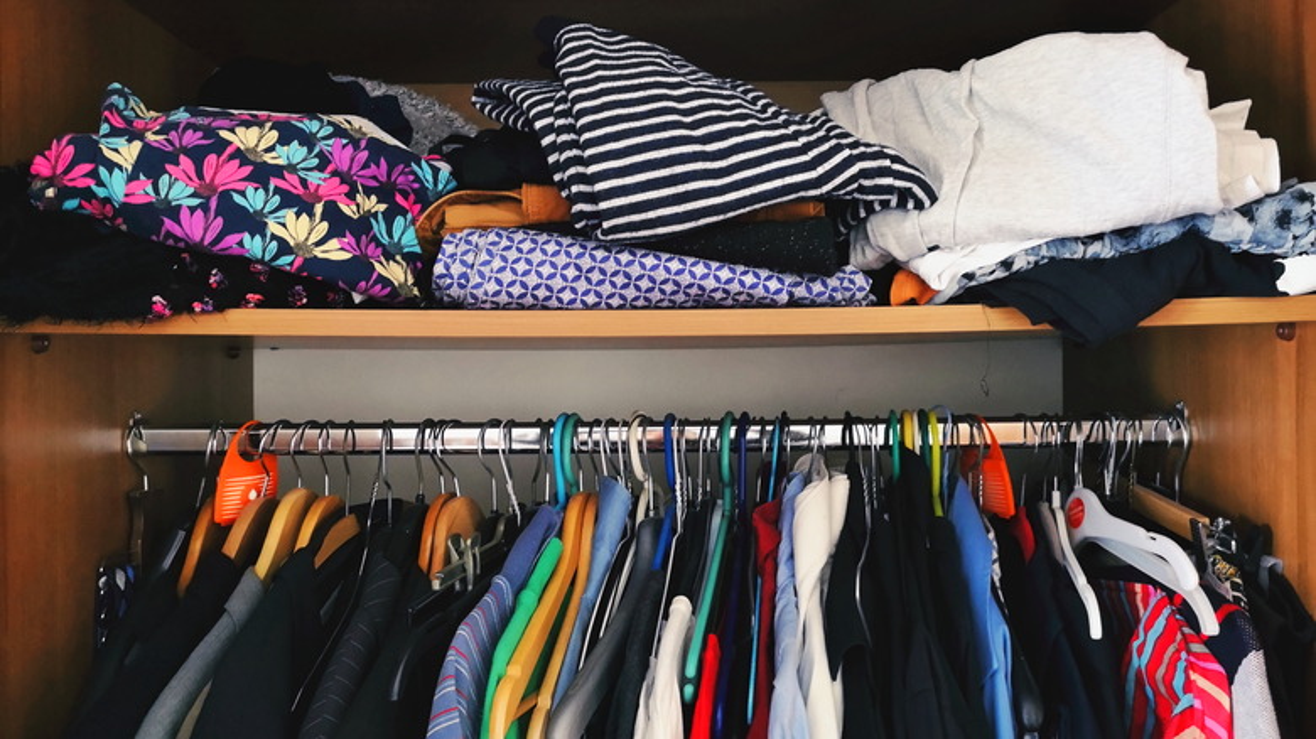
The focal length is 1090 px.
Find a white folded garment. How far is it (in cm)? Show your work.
Pixel: (1048, 147)
Opposite edges: (832, 117), (1271, 144)
Size in pixels = sqrt((1271 - 832)**2 + (144 - 117)**2) = 440 px
Physical size ~ 33.2 cm
Depth = focal length * physical size / size in pixels = 1090 * 33.2 / 440 = 82.2 cm
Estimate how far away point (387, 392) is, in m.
1.249
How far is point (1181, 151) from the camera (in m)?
0.799
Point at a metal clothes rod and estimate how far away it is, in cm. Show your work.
Pixel: (616, 437)
Opposite edges: (135, 437), (1181, 429)
Size in pixels = sqrt((1181 - 135)**2 + (437 - 429)**2) = 1046 px
Physical size ~ 95.9 cm
Depth = focal length * physical size / size in pixels = 1090 * 95.9 / 1046 = 99.9 cm
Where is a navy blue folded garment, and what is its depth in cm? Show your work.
Pixel: (682, 142)
Opposite edges: (473, 98), (935, 196)
Size in pixels = sqrt((935 - 473)**2 + (196 - 98)**2) = 472 px
Physical size ~ 35.3 cm
Depth = focal length * physical size / size in pixels = 1090 * 35.3 / 472 = 81.5 cm
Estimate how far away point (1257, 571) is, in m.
0.892
